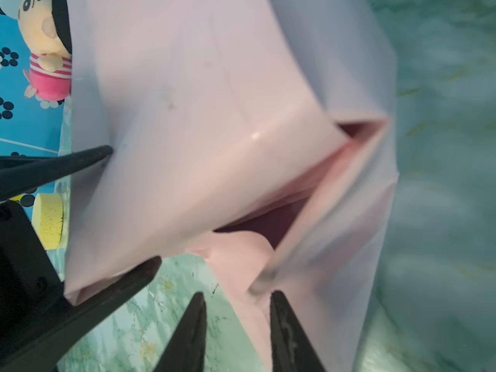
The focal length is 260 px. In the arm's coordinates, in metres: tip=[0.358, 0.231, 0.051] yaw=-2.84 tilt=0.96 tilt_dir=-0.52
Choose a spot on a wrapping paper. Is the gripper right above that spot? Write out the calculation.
Wrapping paper: pixel (234, 75)
Where the gripper would land: (286, 286)
Gap right in the image ~ 0.041 m, after correcting for the viewing angle (in raw pixels, the point is left of the landing spot)
Gap up in the image ~ 0.054 m
Image right, in the arm's axes = (cos(yaw), sin(yaw)) = (cos(-2.84), sin(-2.84)) = (-0.955, -0.297)
Image up, in the arm's axes = (-sin(yaw), cos(yaw)) = (0.297, -0.955)
Move = gap right * image right + gap up * image up = 0.041 * (-0.955, -0.297) + 0.054 * (0.297, -0.955) = (-0.023, -0.064) m
Goal = tip + move = (0.358, 0.231) + (-0.023, -0.064) = (0.335, 0.167) m
Length of the move = sqrt((-0.023)**2 + (-0.064)**2) = 0.068 m
Lined up (within 0.02 m)? 0.068 >= 0.02, so no
